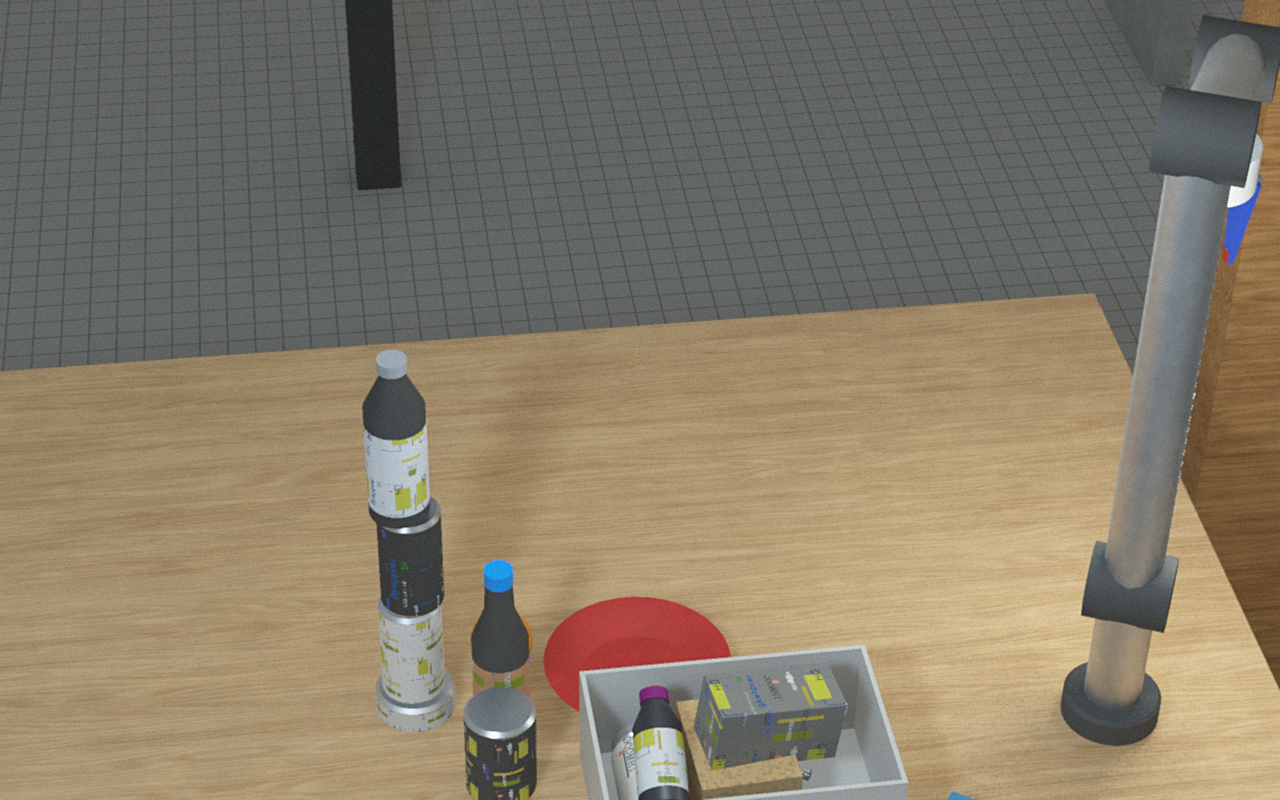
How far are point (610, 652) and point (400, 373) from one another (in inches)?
20.07

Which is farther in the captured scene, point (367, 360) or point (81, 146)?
point (81, 146)

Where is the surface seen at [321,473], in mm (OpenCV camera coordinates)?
(-380, 88, 3200)

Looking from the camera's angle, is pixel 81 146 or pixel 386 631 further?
pixel 81 146

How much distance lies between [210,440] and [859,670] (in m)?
0.896

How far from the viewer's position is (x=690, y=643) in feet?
9.716

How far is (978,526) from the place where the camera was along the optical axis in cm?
313.9

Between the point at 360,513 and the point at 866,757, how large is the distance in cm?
69.6

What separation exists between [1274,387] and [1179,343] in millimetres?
1165

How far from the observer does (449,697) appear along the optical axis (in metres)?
2.857

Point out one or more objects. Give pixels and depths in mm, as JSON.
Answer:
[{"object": "can", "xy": [411, 655], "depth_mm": 2796}]

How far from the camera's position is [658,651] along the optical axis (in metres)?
2.958

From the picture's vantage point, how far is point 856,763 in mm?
2829

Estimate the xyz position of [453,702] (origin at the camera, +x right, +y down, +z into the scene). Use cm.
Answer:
(-19.9, 32.4, 287.1)

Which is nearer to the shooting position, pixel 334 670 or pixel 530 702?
pixel 530 702

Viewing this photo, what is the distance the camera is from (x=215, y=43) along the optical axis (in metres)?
5.506

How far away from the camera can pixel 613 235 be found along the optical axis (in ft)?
16.325

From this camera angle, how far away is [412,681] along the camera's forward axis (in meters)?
2.819
